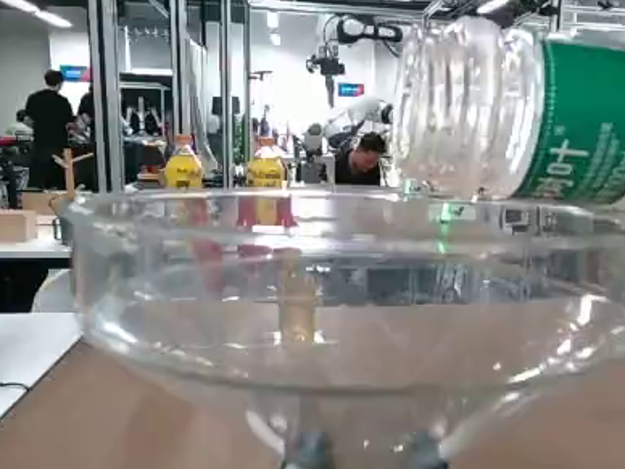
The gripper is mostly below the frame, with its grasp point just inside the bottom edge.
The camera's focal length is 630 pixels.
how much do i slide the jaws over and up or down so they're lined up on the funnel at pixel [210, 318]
Left by 22 millimetres and up by 48 millimetres

